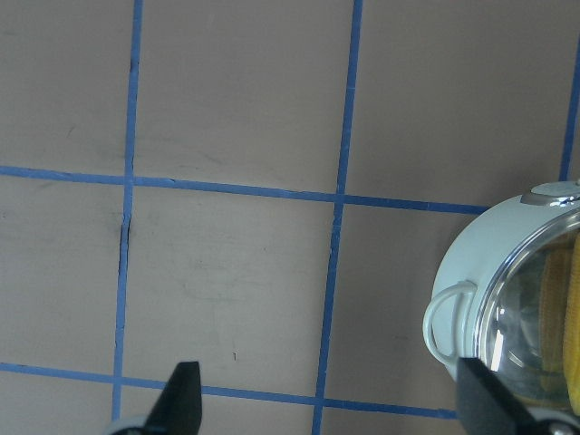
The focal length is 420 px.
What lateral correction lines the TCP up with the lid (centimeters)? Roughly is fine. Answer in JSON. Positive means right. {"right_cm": 23}
